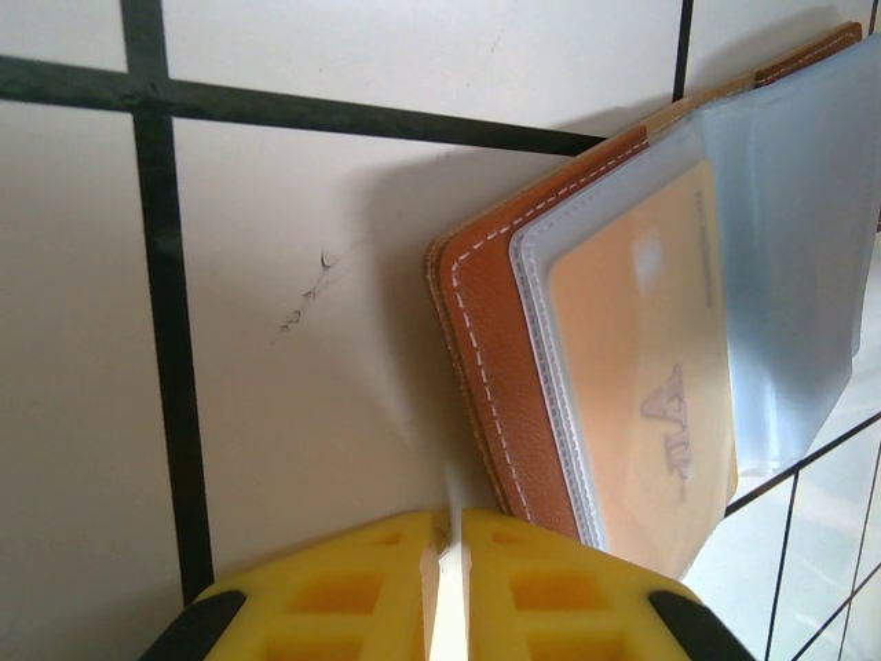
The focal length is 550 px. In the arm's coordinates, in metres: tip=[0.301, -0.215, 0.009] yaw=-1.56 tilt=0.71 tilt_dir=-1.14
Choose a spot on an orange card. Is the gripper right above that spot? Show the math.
Orange card: pixel (647, 387)
Where the gripper would land: (442, 529)
Error right in the image ≈ 0.038 m
Error up in the image ≈ 0.022 m
Image right, in the arm's axes = (cos(yaw), sin(yaw)) = (cos(-1.56), sin(-1.56)) = (0.011, -1.000)
Image up, in the arm's axes = (-sin(yaw), cos(yaw)) = (1.000, 0.011)
Move = error right × image right + error up × image up = 0.038 × (0.011, -1.000) + 0.022 × (1.000, 0.011) = (0.022, -0.038) m
Goal = tip + move = (0.301, -0.215) + (0.022, -0.038) = (0.323, -0.253) m
Distance to move = √(0.022² + (-0.038)²) = 0.044 m
Lined up (within 0.02 m)? 0.044 ≥ 0.02, so no
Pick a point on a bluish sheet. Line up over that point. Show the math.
Bluish sheet: pixel (799, 263)
Where the gripper would land: (442, 529)
Error right in the image ≈ 0.098 m
Error up in the image ≈ 0.042 m
Image right, in the arm's axes = (cos(yaw), sin(yaw)) = (cos(-1.56), sin(-1.56)) = (0.011, -1.000)
Image up, in the arm's axes = (-sin(yaw), cos(yaw)) = (1.000, 0.011)
Move = error right × image right + error up × image up = 0.098 × (0.011, -1.000) + 0.042 × (1.000, 0.011) = (0.043, -0.098) m
Goal = tip + move = (0.301, -0.215) + (0.043, -0.098) = (0.344, -0.313) m
Distance to move = √(0.043² + (-0.098)²) = 0.107 m
Already lined up (within 0.02 m)? 0.107 ≥ 0.02, so no
